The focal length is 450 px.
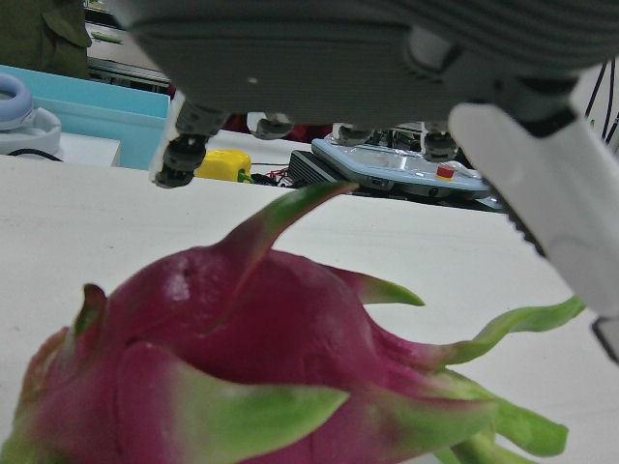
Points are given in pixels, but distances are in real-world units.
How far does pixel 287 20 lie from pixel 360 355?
0.110 meters

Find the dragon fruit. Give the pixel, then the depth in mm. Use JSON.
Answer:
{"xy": [251, 377], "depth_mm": 133}

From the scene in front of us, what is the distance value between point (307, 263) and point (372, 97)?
84 millimetres

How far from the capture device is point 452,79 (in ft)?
0.259

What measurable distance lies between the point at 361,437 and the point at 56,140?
55.6cm

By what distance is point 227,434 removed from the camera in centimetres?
11.7

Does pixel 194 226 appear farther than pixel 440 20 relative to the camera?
Yes

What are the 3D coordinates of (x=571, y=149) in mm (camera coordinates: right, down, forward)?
(43, -13, 74)

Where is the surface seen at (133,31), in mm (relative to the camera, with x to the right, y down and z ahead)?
(-32, -36, 82)

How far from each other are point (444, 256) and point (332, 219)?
12.9 cm

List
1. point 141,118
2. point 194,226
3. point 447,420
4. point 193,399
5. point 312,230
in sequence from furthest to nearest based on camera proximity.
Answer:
point 141,118 > point 312,230 > point 194,226 > point 447,420 > point 193,399

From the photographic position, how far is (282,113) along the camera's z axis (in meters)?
0.102

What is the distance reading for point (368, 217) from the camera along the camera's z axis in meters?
0.544

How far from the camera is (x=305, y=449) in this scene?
13.1 cm

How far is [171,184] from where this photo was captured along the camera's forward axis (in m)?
0.161

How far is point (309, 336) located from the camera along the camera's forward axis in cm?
14.3

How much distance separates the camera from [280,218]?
14.8 centimetres

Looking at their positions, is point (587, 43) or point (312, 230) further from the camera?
point (312, 230)
